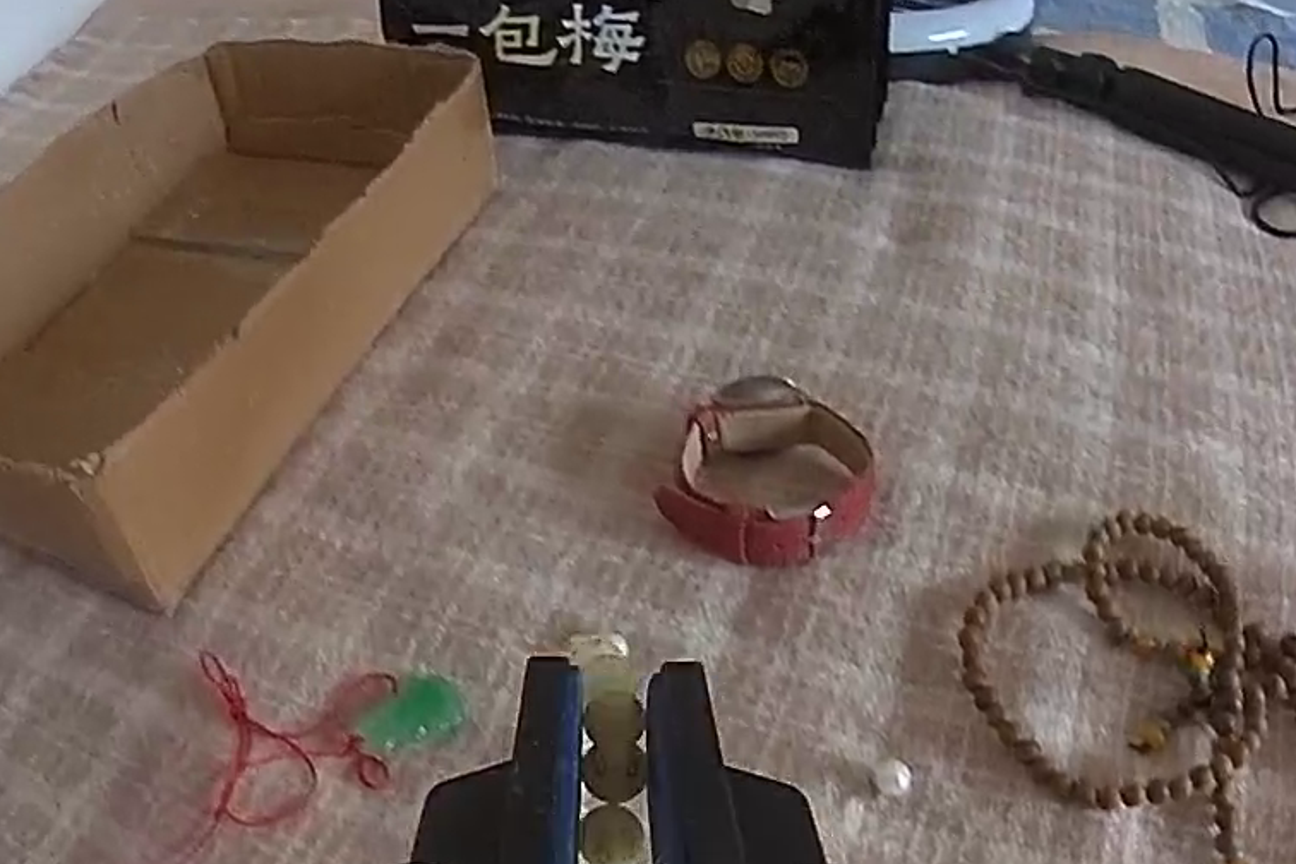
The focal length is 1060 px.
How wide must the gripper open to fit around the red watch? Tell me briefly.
Roughly 6.2 cm.
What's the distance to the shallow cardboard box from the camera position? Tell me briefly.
Looks like 39.6 cm.
